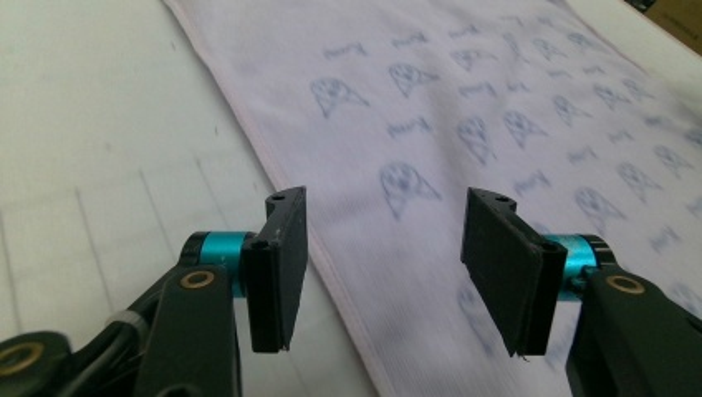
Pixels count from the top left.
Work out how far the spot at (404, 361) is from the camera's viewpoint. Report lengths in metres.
0.119
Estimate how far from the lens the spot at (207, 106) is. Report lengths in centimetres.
15.5
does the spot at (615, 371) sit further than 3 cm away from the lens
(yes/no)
Yes.
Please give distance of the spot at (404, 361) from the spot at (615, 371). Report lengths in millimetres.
74
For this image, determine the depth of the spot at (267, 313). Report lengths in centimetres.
7.1
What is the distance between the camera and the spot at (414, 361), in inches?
4.7
